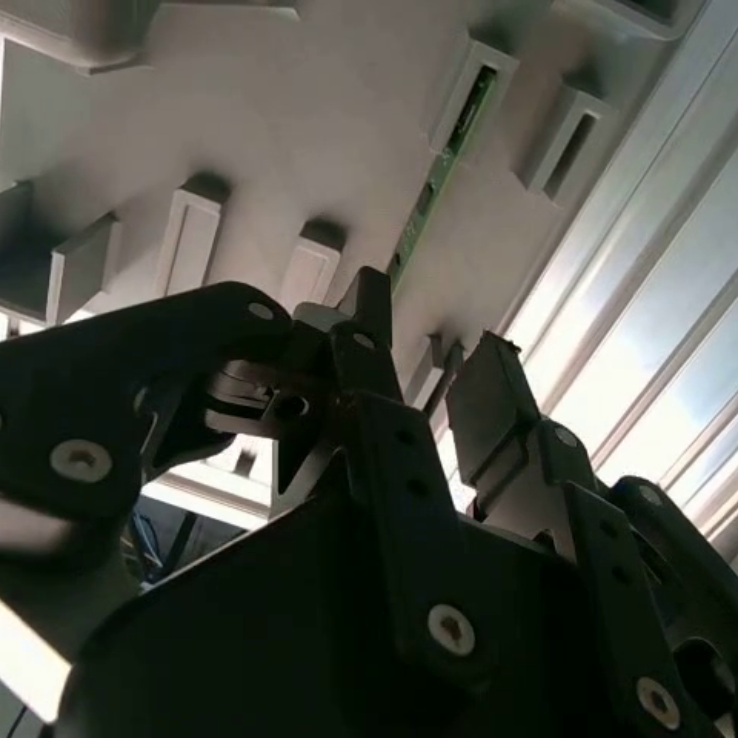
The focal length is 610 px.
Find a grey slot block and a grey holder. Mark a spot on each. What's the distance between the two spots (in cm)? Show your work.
Grey slot block: pixel (555, 168), depth ~ 20.8 cm
Grey holder: pixel (16, 269), depth ~ 23.2 cm
Offset in the image plane ~ 20.3 cm
Depth offset = 23.2 - 20.8 = 2.4 cm
Total distance = sqrt(offset in the image plane**2 + depth offset**2) = sqrt(20.3**2 + 2.4**2) = 20.4 cm
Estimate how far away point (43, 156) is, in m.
0.23
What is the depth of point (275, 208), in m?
0.23
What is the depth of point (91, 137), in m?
0.22
